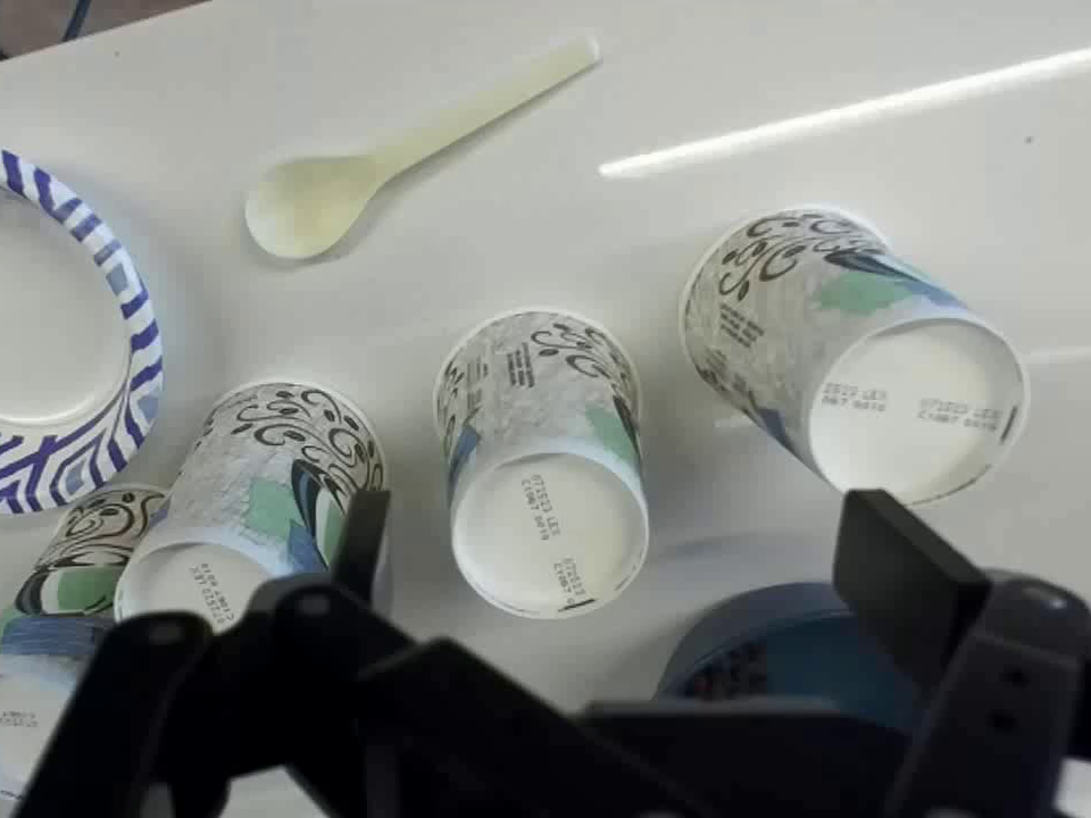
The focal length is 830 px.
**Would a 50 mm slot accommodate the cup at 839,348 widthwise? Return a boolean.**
false

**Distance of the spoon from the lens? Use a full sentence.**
The photo places the spoon at a depth of 324 mm.

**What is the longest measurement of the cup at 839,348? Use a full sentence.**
Taking its longest dimension, the cup at 839,348 measures about 126 mm.

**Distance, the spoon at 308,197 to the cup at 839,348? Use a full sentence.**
As the crow flies, the spoon at 308,197 to the cup at 839,348 is 200 mm.

